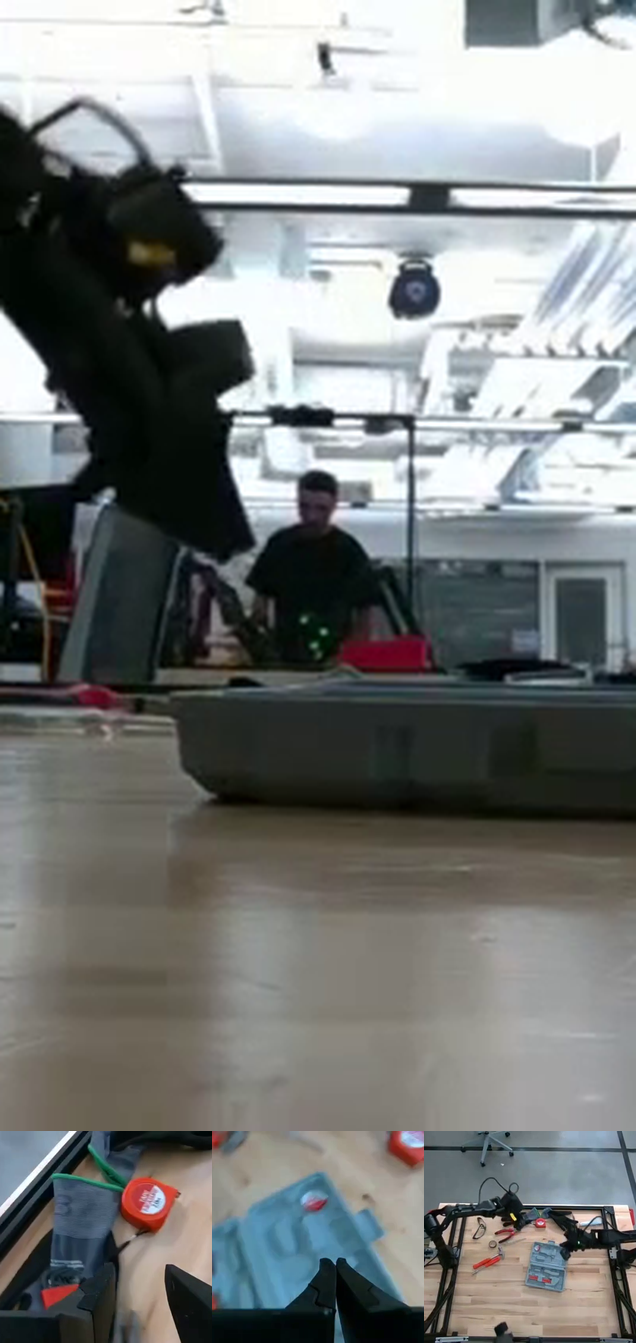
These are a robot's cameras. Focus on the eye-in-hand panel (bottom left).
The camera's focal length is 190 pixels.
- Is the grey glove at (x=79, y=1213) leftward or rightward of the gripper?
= left
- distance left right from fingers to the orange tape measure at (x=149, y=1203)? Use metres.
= 0.017 to the right
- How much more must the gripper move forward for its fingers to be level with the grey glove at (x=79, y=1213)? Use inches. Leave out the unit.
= 4.2
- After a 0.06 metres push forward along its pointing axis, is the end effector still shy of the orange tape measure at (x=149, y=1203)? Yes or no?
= Yes.
